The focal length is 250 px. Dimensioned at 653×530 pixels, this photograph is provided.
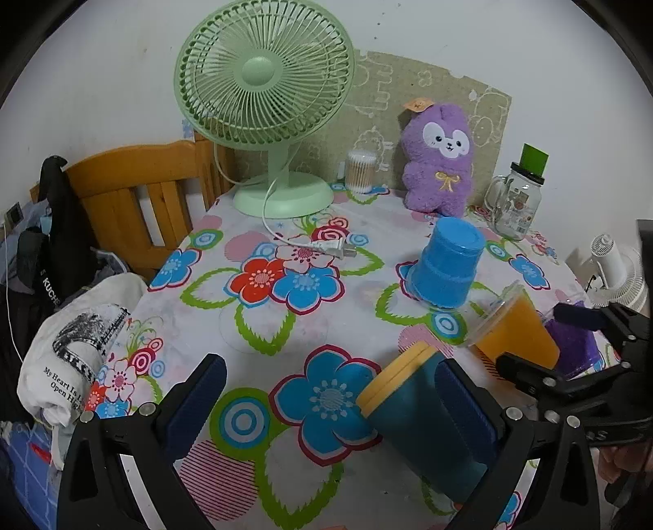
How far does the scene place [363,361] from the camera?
0.648 ft

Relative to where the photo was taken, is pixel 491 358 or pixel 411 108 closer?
pixel 491 358

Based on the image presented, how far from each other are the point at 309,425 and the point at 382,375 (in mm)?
68

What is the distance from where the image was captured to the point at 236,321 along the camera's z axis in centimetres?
21.9

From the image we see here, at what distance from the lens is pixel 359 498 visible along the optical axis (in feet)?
0.385

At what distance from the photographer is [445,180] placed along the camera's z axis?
36.6cm

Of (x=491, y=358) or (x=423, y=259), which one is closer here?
(x=491, y=358)

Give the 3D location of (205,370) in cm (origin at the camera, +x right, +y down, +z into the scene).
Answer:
(-5.1, 3.6, 9.1)

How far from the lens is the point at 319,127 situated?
274mm

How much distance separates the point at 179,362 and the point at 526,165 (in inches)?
22.06

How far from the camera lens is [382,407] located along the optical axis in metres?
0.127

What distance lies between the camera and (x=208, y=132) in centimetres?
24.7

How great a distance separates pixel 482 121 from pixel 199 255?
56.9cm

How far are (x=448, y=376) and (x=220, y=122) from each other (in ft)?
1.051

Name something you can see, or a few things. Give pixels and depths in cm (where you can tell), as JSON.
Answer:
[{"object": "purple plush toy", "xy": [438, 159], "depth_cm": 35.3}, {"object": "green fan", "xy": [265, 82], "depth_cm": 19.5}, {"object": "teal cup", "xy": [412, 412], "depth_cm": 11.9}, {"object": "glass mug jar", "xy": [516, 200]}]

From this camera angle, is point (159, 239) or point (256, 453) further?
point (159, 239)

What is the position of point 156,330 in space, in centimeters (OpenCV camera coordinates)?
(-16.7, 4.5, 19.9)

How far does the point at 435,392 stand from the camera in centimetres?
12.2
